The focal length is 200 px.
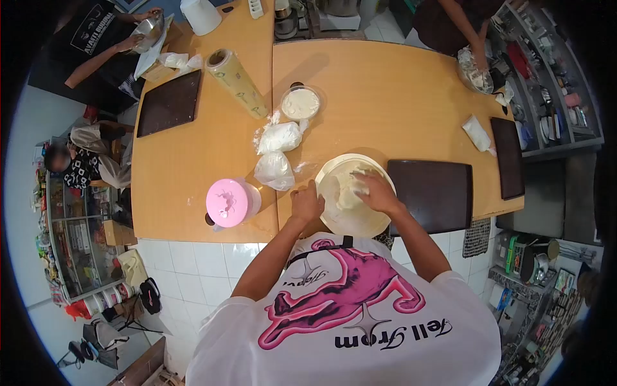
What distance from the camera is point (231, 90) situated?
0.390 meters

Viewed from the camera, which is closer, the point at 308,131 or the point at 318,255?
the point at 318,255

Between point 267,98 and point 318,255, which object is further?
point 267,98

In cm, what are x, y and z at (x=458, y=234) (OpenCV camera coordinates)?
(122.2, 32.5, 124.1)

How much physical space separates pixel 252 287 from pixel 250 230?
0.890ft

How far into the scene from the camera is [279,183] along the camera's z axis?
519 mm

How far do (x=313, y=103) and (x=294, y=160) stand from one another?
18.8 centimetres

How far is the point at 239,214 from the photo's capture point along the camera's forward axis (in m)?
0.457

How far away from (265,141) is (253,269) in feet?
1.162

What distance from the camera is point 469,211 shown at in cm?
55.4

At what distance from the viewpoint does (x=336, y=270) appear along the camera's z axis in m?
0.335

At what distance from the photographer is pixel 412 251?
1.237ft

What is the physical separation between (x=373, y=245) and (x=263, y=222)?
13.11 inches

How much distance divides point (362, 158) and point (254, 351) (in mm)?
499

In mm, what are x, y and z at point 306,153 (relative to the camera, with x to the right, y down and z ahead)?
(-6, -126, 599)

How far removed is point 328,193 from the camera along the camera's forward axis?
585 mm

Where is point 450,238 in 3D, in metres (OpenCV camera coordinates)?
(1.141, 0.356, 1.256)

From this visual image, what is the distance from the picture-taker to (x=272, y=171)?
20.89 inches

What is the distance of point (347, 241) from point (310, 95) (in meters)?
0.449

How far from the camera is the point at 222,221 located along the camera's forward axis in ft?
1.520
